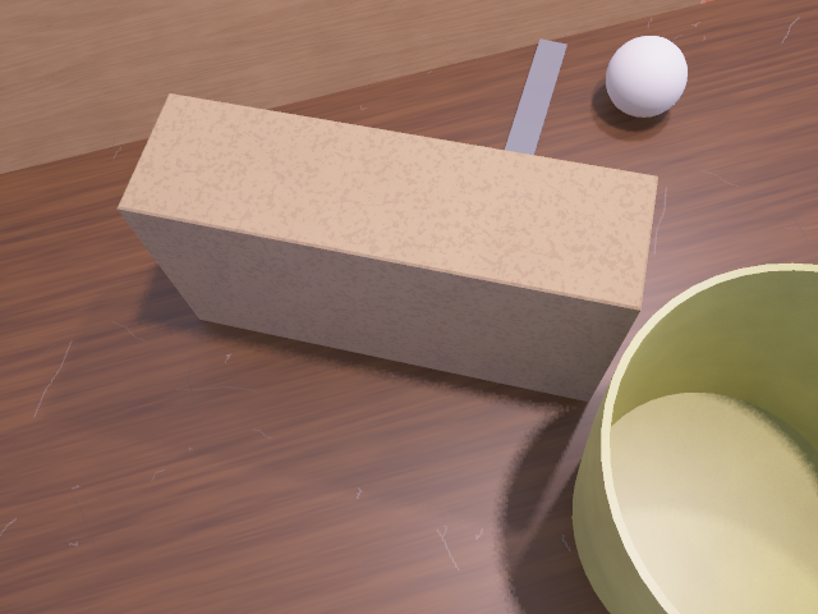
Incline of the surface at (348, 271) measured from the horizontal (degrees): 90
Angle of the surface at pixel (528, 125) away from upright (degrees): 90
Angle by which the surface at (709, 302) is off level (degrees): 88
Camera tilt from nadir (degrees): 24
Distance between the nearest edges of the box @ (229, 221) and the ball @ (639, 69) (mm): 97
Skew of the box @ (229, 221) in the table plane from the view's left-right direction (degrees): 14
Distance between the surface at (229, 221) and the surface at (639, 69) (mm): 220
